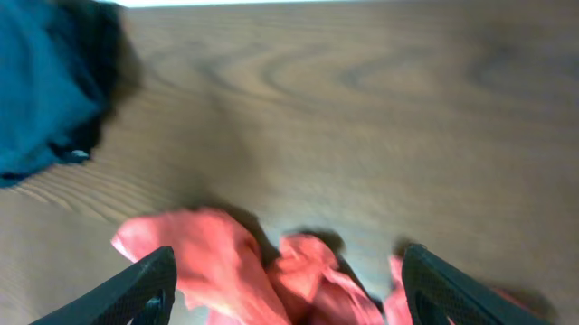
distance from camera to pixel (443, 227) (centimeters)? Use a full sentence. Seen from the camera, pixel (443, 227) lies at a depth of 30.3 centimetres.
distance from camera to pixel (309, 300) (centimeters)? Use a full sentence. Seen from the camera, pixel (309, 300) lies at a depth of 31.3 centimetres.
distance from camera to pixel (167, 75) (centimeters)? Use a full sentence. Seen from the camera, pixel (167, 75) lies at a depth of 44.3 centimetres.
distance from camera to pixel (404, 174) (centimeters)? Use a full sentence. Seen from the camera, pixel (404, 174) lies at a depth of 32.1 centimetres.
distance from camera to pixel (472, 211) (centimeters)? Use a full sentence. Seen from the camera, pixel (472, 211) lies at a depth of 29.7 centimetres.
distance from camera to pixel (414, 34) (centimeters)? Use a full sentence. Seen from the camera, pixel (414, 34) lies at a depth of 33.4 centimetres.
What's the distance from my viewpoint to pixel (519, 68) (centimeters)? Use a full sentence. Along the camera's viewing axis, pixel (519, 68) is 29.7 centimetres out.
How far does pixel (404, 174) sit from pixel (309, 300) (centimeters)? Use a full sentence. distance from pixel (309, 300) to pixel (404, 174) is roughly 17.1 centimetres
